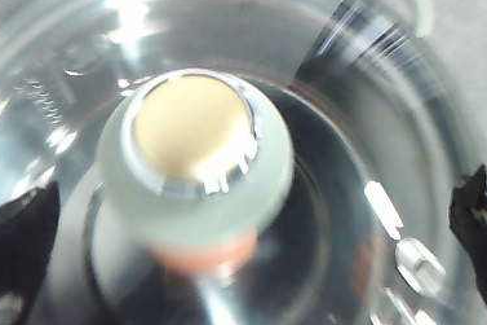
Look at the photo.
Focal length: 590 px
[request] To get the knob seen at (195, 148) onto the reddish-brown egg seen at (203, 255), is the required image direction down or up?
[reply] down
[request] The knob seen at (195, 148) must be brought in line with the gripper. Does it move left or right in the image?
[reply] right
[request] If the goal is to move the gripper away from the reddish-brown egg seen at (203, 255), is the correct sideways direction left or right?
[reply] right
